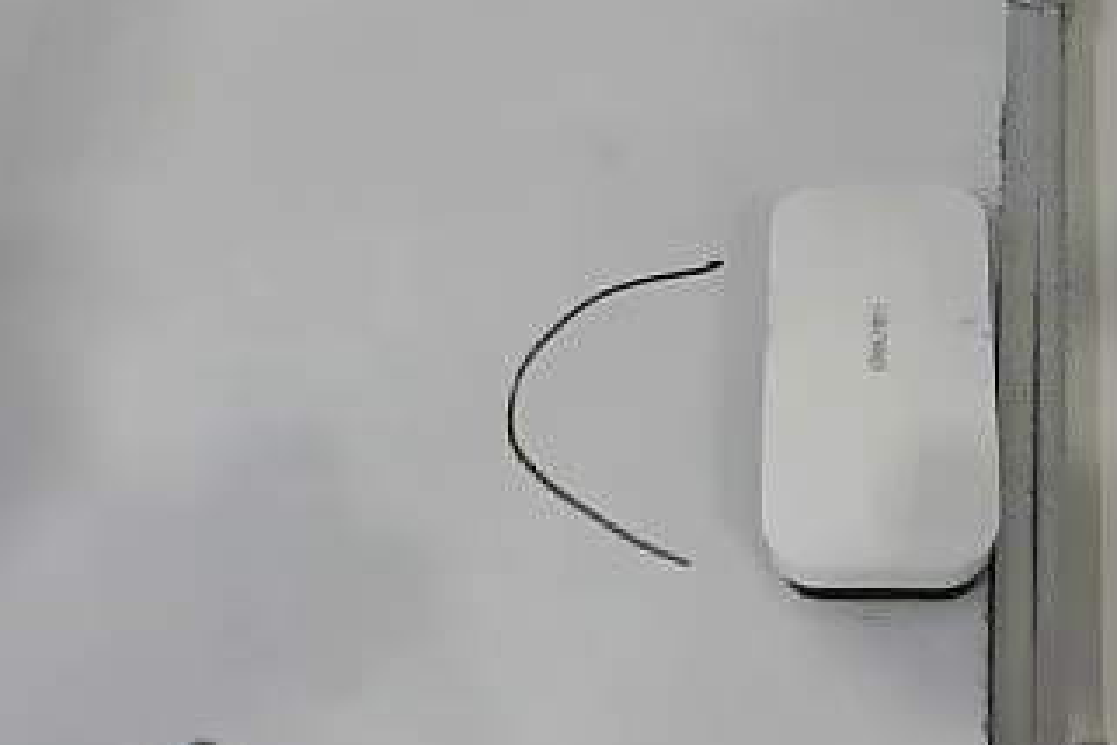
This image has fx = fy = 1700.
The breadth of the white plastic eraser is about six centimetres.
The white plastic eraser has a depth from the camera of forty-four centimetres.
